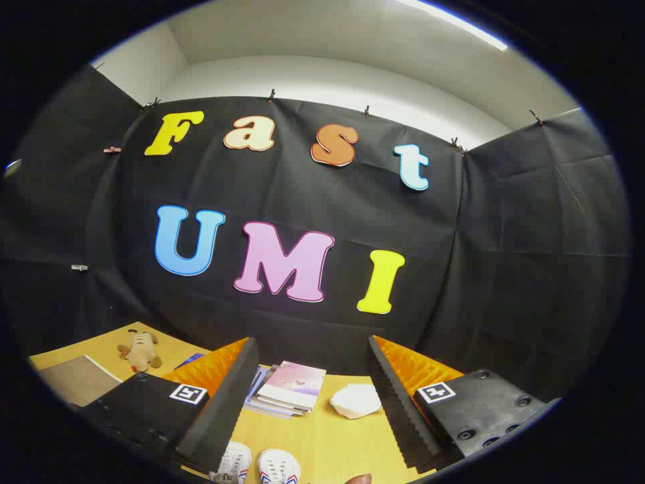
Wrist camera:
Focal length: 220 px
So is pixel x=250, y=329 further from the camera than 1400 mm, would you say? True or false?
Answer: false
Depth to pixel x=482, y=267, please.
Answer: around 81.9 cm
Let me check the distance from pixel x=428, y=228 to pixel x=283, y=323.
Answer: around 79.2 cm
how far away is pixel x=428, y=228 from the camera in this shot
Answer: around 94.0 cm
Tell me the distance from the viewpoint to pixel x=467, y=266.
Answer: around 89.1 cm
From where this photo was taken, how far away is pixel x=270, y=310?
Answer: around 81.4 cm
